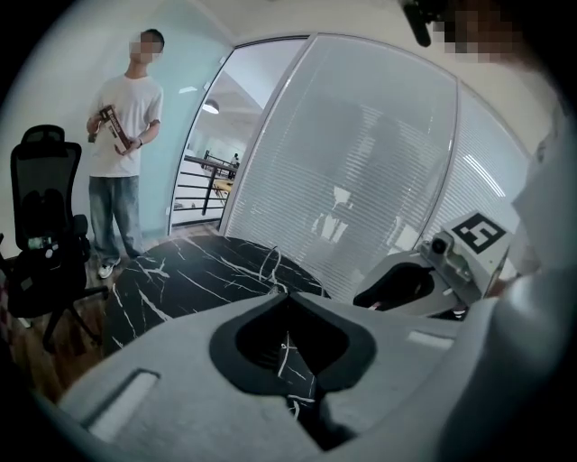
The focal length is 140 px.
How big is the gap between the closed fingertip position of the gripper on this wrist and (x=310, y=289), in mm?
542

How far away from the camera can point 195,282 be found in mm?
368

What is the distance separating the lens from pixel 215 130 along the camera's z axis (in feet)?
7.224

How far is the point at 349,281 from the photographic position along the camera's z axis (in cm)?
70.7

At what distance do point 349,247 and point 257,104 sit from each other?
2.841 metres

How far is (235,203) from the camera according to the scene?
89.3cm

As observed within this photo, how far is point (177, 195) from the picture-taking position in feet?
5.039

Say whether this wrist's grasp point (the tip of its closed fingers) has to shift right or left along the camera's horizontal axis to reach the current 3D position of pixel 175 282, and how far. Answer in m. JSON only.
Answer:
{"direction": "left", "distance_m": 0.347}

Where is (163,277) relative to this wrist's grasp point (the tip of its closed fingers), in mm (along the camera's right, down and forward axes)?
(-386, 97, 208)

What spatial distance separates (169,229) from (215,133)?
2091 millimetres

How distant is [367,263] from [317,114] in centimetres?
88.7

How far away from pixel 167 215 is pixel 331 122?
6.001ft

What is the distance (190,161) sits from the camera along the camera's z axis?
1.435 meters

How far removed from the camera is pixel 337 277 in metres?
0.727

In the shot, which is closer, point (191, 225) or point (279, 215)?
point (279, 215)

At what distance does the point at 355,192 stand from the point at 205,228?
212.8 centimetres

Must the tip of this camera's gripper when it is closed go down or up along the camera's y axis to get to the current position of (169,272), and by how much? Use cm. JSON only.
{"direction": "down", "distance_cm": 8.8}

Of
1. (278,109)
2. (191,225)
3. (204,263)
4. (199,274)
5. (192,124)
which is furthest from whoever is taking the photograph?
(191,225)

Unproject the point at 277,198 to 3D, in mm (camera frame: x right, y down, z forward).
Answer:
(-59, -173, 790)

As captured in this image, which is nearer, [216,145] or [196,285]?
[196,285]

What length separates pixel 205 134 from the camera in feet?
7.526

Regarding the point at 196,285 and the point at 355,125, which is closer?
the point at 196,285

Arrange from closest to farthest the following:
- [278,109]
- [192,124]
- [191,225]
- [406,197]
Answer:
[406,197] < [278,109] < [192,124] < [191,225]

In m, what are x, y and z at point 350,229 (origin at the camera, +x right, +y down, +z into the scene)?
(0.331, 0.007, 0.677)

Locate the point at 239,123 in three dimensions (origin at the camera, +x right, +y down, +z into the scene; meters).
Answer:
(-0.856, -1.885, 2.010)

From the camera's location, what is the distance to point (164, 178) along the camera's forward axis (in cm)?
107.0

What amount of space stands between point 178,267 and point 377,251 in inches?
34.80
